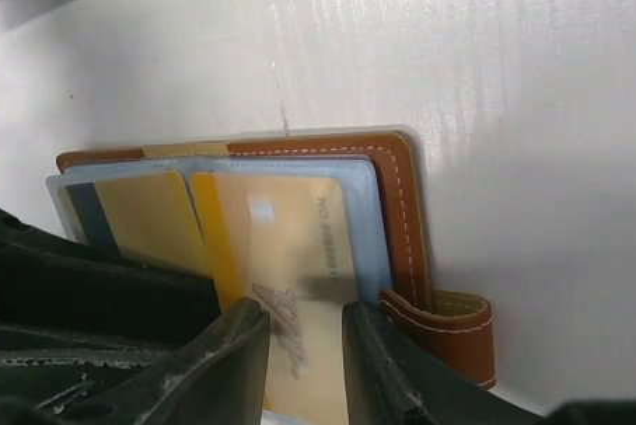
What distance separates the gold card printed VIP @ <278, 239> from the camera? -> 158 mm.
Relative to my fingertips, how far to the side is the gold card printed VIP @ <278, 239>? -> Left: 8 mm.
